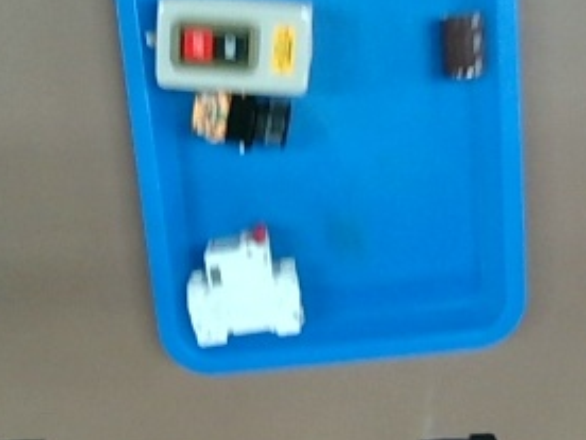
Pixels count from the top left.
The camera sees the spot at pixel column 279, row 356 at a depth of 59 cm.
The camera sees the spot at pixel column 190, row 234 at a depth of 60 cm.
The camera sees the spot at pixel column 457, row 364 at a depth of 64 cm.
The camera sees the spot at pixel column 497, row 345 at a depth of 64 cm.
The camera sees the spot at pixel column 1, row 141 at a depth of 58 cm.
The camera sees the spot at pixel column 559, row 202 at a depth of 61 cm.
